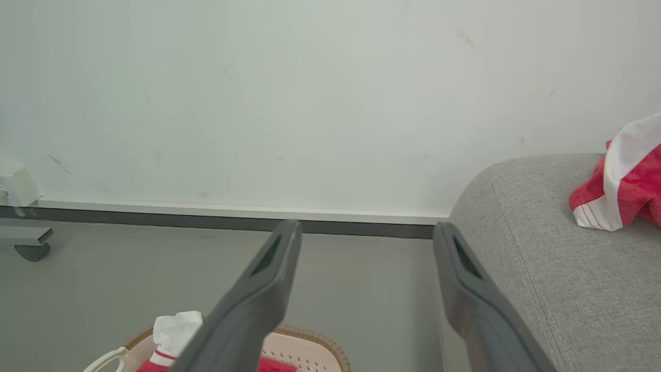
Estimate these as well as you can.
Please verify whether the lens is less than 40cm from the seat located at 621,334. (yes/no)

yes

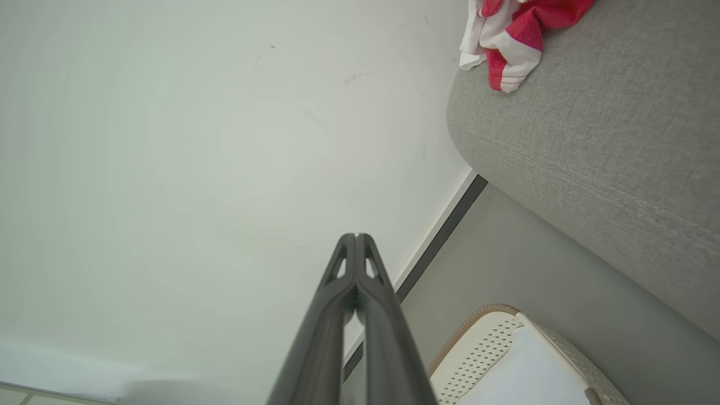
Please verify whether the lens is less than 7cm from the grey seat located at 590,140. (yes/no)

no

